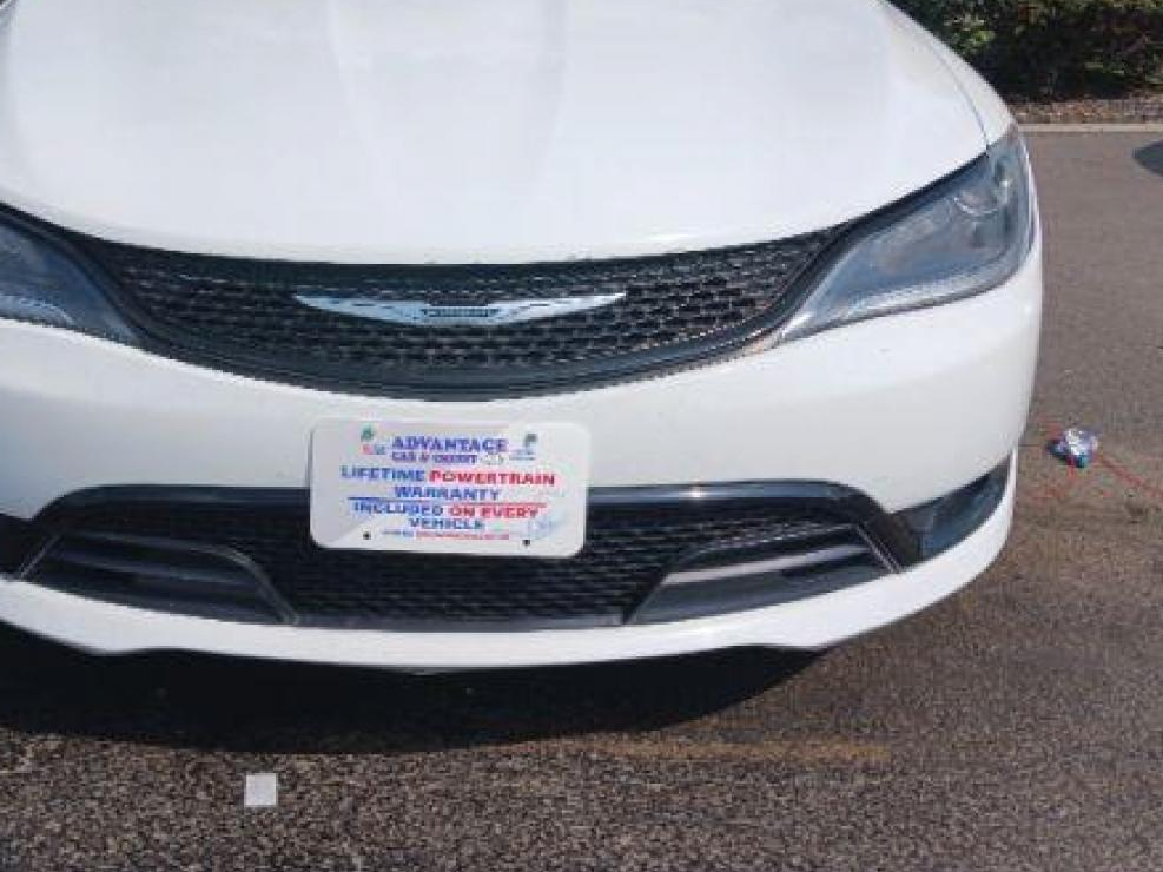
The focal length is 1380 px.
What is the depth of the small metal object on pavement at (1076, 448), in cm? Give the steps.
Opposite edges: (1046, 448), (1099, 448)
Real size ≈ 12.8 cm
Size in pixels = 1099 - 1046 = 53 px
Depth = focal length * real size / size in pixels = 1380 * 12.8 / 53 = 333.3 cm
